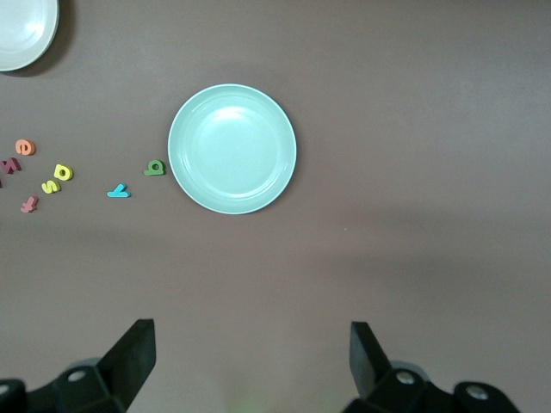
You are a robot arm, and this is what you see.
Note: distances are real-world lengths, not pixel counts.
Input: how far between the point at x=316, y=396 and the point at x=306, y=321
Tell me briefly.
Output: About 6.5 inches, straight-line.
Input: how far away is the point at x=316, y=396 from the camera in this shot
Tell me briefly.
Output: 25.3 inches or so.
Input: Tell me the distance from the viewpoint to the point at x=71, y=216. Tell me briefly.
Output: Looks like 22.6 inches.
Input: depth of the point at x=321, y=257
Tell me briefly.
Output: It's roughly 22.7 inches from the lens.
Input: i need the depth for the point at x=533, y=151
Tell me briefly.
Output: The depth is 20.6 inches.
